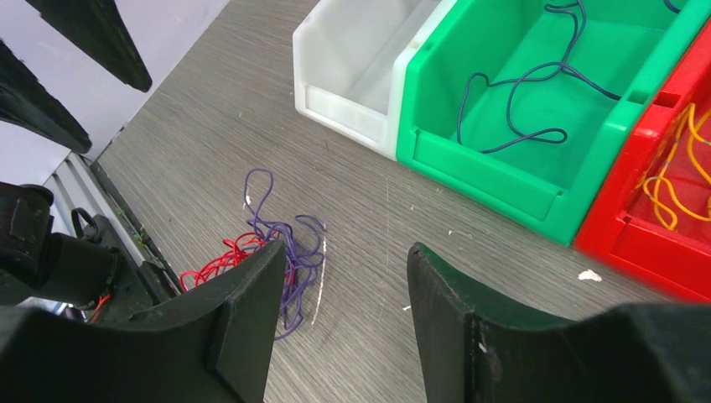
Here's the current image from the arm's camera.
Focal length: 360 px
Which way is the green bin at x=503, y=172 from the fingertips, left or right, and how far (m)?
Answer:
It's 0.088 m right.
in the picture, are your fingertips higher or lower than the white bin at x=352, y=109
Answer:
The fingertips are lower in the picture.
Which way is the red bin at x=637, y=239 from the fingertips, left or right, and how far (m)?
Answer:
It's 0.132 m right.
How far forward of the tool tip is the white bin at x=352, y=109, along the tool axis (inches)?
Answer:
5.9 in forward.
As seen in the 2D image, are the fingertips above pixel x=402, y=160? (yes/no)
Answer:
No.
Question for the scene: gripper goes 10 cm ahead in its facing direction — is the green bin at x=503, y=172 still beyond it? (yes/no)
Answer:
No
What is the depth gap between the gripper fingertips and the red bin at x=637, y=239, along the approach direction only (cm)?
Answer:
1.0 cm ahead.
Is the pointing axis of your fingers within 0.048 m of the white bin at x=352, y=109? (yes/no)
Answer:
Yes
